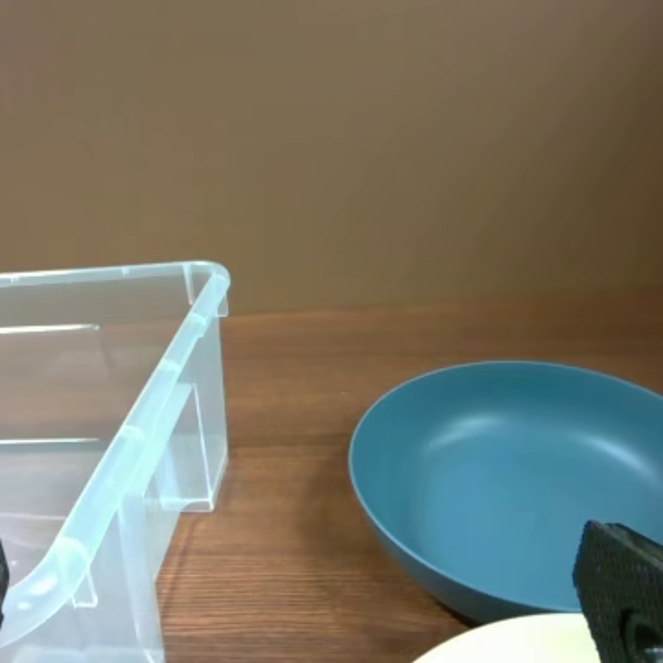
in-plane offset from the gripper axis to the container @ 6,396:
8.7 inches left and 6.0 inches down.
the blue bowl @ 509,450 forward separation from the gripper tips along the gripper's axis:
10.0 inches.
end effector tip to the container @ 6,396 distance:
15.9 inches.
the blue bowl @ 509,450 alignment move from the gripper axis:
5.2 inches right and 6.4 inches down.
